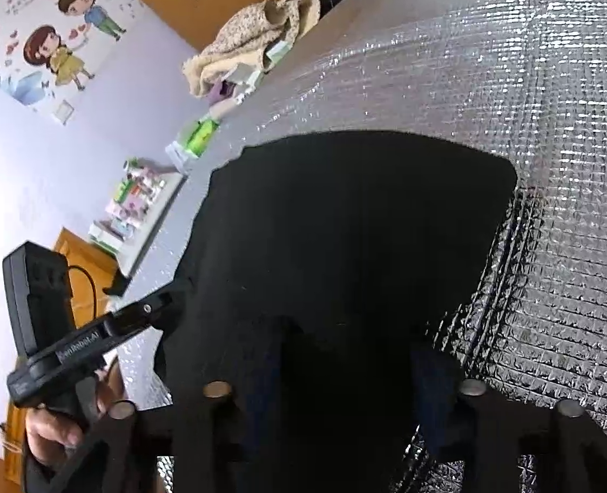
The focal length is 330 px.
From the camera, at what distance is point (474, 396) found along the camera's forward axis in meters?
0.069

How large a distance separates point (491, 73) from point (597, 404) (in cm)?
18.7

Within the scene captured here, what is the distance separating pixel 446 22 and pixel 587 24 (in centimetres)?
12.9

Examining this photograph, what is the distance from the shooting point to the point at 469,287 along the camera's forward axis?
12.0 cm

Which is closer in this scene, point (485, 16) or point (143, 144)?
point (485, 16)

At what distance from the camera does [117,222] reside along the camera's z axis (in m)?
1.234

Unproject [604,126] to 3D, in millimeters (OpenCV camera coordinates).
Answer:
(134, -55, 98)

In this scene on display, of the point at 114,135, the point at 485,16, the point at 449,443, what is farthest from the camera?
the point at 114,135

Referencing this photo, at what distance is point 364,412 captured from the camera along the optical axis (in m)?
0.113

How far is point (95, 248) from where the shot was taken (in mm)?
1238

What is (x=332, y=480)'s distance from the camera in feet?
0.353

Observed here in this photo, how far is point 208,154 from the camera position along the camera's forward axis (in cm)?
48.3

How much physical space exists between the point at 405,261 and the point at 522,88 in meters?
0.123

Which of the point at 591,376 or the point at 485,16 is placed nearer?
the point at 591,376

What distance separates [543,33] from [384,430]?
9.74 inches

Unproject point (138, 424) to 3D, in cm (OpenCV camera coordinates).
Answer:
(-4.3, 4.4, 6.8)

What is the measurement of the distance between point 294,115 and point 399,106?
0.140 meters

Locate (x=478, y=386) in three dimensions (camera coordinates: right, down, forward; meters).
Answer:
(0.044, 0.037, 0.072)

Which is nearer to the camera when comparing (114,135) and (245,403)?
(245,403)

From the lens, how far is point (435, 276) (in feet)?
0.404

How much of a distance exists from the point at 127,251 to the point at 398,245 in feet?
4.094

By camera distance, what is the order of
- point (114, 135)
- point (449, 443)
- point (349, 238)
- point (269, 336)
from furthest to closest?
point (114, 135), point (349, 238), point (269, 336), point (449, 443)

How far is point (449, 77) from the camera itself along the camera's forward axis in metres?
0.187
